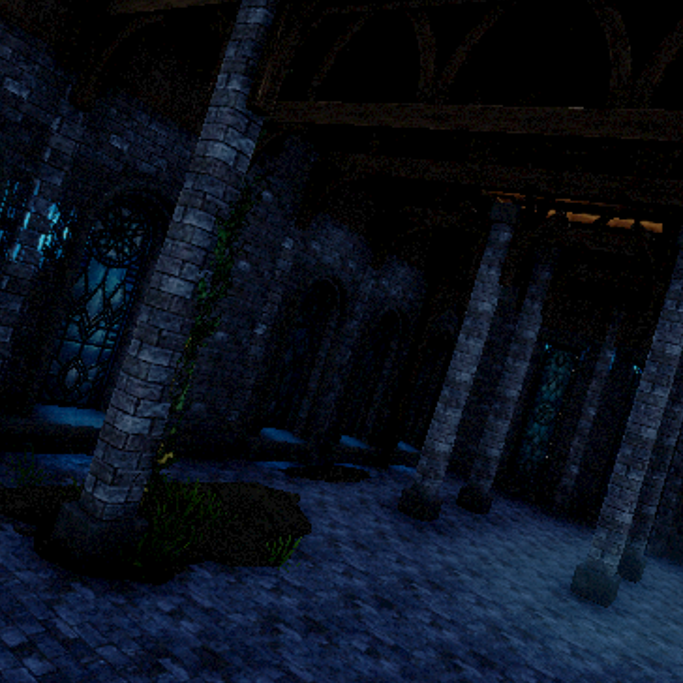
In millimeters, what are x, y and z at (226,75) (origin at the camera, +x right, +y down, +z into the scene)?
(-1260, -3004, 7010)

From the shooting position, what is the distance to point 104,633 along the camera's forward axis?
561 centimetres

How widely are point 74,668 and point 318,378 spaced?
1026 cm

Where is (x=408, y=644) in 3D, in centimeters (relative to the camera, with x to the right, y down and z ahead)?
(81, 355, 694)

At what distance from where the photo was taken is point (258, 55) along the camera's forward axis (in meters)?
6.91

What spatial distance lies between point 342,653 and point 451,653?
1.51 meters

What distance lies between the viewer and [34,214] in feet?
30.4

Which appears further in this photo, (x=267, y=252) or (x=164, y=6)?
(x=267, y=252)

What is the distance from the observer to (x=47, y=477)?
30.2 feet

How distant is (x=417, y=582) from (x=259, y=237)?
291 inches

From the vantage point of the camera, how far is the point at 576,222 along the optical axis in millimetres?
17064

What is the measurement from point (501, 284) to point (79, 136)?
27.9ft

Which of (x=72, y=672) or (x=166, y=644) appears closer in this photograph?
(x=72, y=672)

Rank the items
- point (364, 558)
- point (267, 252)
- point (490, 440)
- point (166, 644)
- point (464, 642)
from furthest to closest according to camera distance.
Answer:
point (490, 440) > point (267, 252) > point (364, 558) > point (464, 642) > point (166, 644)

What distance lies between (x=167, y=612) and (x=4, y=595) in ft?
4.78

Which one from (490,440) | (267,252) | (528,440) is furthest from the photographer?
(528,440)

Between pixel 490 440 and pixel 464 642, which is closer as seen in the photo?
pixel 464 642

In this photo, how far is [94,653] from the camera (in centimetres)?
527

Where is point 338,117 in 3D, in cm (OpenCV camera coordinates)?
(1, -374, 1014)

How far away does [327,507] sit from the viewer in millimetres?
11862

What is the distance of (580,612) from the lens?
9.78 m

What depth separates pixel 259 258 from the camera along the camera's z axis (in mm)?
12755

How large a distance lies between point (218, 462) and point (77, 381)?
342 cm
